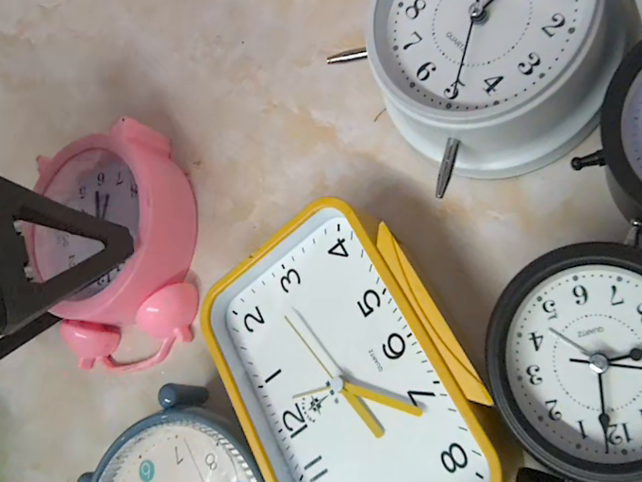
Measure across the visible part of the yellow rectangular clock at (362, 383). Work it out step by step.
True span: about 10.6 cm
Edge pixels: (251, 449), (451, 332)
Span in pixels = sqrt((451 - 251)^2 + (449 - 332)^2) = 232 px
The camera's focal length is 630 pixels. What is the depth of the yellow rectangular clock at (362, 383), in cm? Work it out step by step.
Depth = focal length * true span / span in pixels = 630 * 10.6 / 232 = 28.8 cm
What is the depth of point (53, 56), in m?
0.483
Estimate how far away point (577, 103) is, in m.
0.270
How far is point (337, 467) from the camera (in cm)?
28.5
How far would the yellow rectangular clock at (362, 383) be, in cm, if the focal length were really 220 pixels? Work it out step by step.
Depth = focal length * true span / span in pixels = 220 * 10.6 / 232 = 10.1 cm
